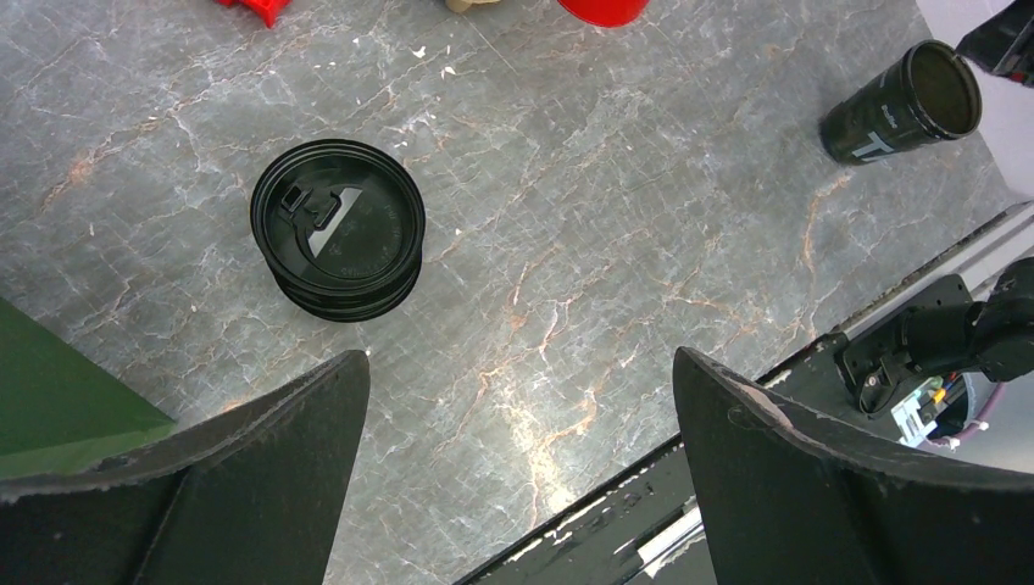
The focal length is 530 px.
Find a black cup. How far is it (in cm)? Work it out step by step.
Pixel: (917, 109)
Edge pixels: (874, 79), (924, 144)
Span in pixels = sqrt((924 - 874)^2 + (144 - 79)^2) = 82 px
Actual span ≈ 7.1 cm
Depth = focal length * actual span / span in pixels = 530 * 7.1 / 82 = 45.9 cm
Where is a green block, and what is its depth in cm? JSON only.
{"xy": [77, 419], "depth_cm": 20.8}
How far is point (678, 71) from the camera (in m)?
0.478
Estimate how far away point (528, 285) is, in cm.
39.5
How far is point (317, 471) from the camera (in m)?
0.111
